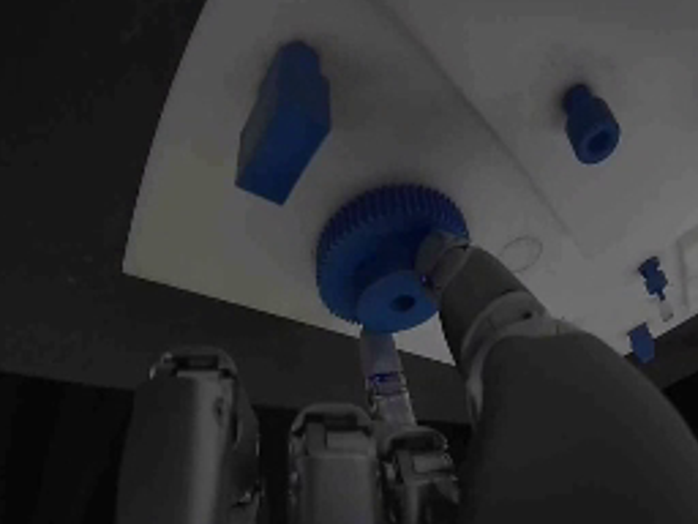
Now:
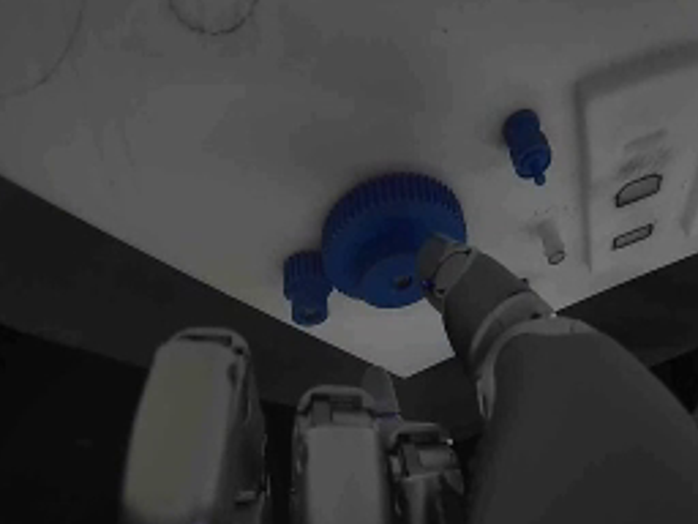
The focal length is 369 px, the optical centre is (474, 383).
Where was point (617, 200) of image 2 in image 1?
out of view
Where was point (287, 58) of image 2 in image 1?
[544, 273]
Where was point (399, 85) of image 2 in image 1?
[592, 269]
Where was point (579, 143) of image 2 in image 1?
[680, 261]
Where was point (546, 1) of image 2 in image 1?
[664, 220]
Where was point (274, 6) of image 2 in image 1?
[543, 257]
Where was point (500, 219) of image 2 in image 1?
[633, 301]
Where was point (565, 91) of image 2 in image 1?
[672, 244]
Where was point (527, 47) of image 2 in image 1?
[654, 237]
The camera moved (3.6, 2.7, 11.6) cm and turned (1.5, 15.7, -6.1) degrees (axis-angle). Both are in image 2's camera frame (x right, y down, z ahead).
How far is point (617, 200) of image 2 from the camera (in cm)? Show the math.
Match in image 1: out of view, so can't triangulate
Depth ~ 15.4 cm
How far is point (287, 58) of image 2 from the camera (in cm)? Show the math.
Match in image 1: (544, 273)
Lens distortion: too large to triangulate
Depth ~ 7.3 cm
